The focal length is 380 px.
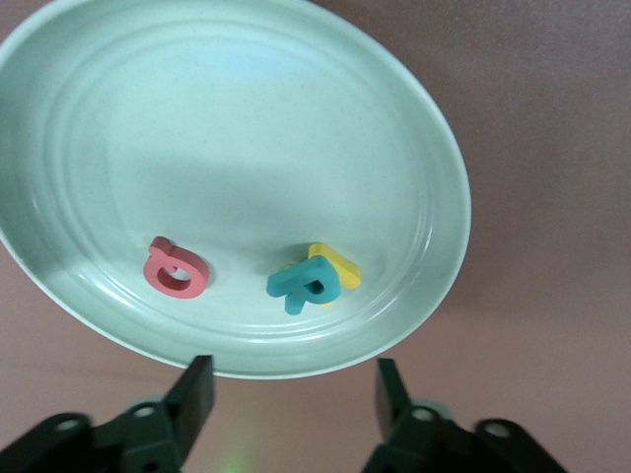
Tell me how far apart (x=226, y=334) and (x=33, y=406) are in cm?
21.7

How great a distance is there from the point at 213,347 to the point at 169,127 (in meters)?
0.13

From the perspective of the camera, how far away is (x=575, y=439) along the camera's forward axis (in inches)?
13.01

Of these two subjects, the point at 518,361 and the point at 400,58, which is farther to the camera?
the point at 518,361

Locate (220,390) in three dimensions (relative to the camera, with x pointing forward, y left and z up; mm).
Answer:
(291, 75, -115)

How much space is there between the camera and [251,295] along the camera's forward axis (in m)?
0.21

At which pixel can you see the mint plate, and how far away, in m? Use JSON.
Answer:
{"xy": [118, 118], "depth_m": 0.152}

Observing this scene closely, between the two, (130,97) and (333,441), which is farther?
(333,441)

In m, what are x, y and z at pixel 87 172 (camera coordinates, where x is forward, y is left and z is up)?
(0.167, 0.102, 0.030)

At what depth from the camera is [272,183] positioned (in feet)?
0.56

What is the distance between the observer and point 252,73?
140 mm

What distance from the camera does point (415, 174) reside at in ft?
0.53

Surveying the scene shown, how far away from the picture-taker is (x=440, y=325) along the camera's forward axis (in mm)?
235

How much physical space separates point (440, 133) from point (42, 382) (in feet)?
1.09

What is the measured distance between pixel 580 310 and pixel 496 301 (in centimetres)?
5.2

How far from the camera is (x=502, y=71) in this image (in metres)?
0.14

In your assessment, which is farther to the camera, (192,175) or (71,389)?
(71,389)

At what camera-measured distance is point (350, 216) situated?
17.9 centimetres
